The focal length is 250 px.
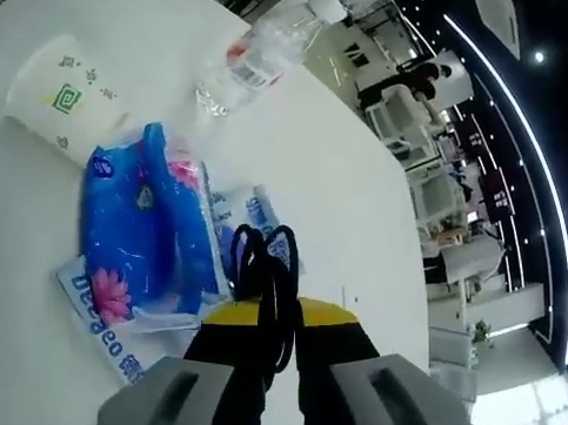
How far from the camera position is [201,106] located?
247 millimetres

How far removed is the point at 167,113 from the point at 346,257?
32.5cm

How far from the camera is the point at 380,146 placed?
2.420ft

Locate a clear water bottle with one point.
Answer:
[253,52]

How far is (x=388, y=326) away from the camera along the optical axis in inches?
17.65

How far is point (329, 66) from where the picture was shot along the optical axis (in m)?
3.06

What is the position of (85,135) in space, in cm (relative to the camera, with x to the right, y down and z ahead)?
(-11.8, -4.3, 10.7)

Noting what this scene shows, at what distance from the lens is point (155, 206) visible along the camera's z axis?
0.15 m

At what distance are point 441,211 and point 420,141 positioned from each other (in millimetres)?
1493

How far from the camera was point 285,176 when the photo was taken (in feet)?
1.07

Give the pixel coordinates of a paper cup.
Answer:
(59, 105)

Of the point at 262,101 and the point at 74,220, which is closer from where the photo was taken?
the point at 74,220

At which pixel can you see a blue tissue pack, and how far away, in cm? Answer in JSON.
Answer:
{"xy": [145, 224], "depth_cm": 14.8}

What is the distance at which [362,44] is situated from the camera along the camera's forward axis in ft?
13.51

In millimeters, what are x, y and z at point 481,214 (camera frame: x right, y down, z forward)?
(2323, 76, 2245)

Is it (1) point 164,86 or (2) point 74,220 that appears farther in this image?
(1) point 164,86

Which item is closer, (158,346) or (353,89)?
(158,346)

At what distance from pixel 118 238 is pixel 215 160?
139 millimetres

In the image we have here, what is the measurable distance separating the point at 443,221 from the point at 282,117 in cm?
220.3

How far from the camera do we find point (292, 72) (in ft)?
1.42
